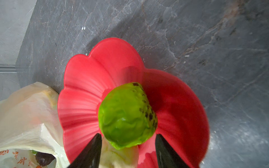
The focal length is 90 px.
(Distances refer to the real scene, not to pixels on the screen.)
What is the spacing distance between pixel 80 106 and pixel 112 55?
0.130m

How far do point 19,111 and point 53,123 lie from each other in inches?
2.78

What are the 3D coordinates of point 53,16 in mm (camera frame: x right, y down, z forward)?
(-212, -181, 266)

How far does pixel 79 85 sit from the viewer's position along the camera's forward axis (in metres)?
0.174

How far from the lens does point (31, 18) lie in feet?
1.151

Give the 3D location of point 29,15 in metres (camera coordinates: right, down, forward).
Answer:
(-0.376, -0.244, 0.356)

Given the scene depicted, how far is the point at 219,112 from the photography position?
10.5cm

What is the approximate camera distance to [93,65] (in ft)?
0.475

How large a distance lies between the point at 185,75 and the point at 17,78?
0.875m

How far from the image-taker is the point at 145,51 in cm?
14.1

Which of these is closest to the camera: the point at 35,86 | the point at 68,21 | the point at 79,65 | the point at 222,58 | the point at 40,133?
the point at 222,58

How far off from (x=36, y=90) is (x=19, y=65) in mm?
405

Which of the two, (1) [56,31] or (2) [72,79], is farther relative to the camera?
(1) [56,31]

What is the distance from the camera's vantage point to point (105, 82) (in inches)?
6.25

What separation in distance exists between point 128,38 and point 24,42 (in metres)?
0.540

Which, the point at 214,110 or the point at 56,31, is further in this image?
the point at 56,31

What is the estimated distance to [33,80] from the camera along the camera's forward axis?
414mm

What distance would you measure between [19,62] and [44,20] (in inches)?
15.02

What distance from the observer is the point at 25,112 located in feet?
0.684

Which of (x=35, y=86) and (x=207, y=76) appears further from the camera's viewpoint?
(x=35, y=86)

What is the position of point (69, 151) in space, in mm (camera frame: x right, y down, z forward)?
(-121, 132, 194)

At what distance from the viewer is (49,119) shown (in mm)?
223

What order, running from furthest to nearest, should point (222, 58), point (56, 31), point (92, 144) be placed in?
point (56, 31), point (222, 58), point (92, 144)
